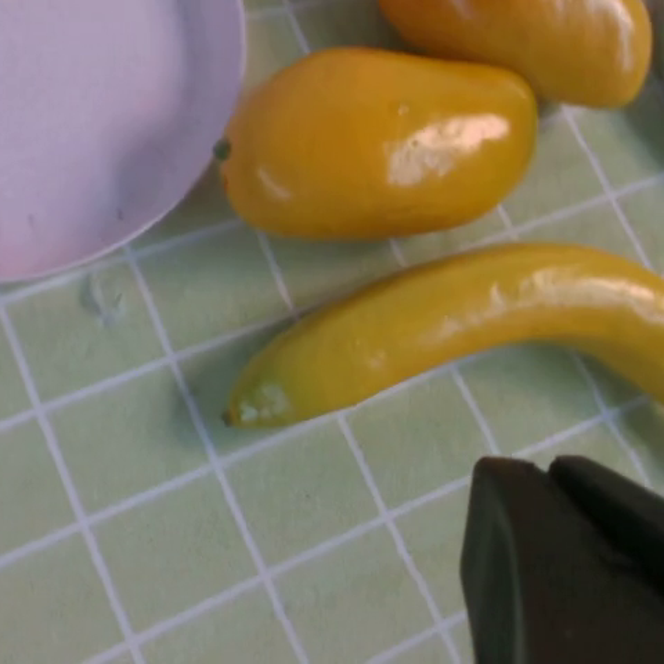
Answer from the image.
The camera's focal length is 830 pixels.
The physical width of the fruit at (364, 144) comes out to 0.061 m.
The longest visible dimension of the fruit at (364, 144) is 0.108 m.
